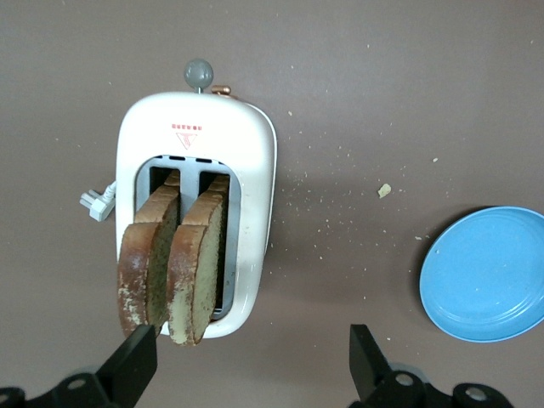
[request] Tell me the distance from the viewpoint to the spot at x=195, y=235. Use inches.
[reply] Roughly 8.7 in from the viewpoint.
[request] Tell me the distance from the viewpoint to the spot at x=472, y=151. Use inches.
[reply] Roughly 16.6 in from the viewpoint.
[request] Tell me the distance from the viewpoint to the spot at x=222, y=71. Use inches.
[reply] Roughly 15.8 in from the viewpoint.
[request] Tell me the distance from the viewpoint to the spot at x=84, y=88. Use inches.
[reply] Roughly 16.0 in from the viewpoint.
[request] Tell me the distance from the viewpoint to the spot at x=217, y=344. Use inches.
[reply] Roughly 19.5 in from the viewpoint.
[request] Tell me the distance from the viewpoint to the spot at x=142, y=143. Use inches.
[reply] Roughly 10.3 in from the viewpoint.
